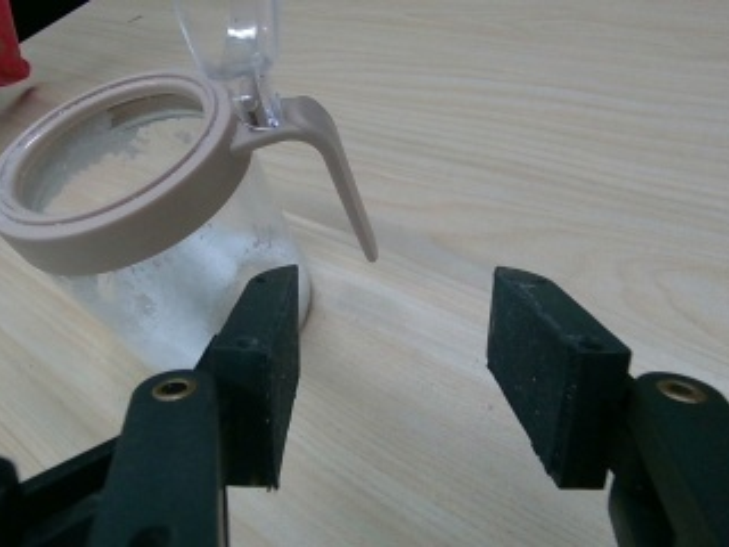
Q1. Is the spot at (233, 393) further away from the camera than the jar at (144, 215)? Return a boolean.
A1. false

Q2. Is the spot at (71, 356) less than 18 in away from where the picture was taken? Return a boolean.
A2. true

Q3. Distance from camera to the spot at (504, 199) minus distance to the spot at (169, 409): what is it?
A3. roughly 6.5 in

Q4. Give the depth of the spot at (222, 254) relative to the camera.
A4. roughly 5.9 in

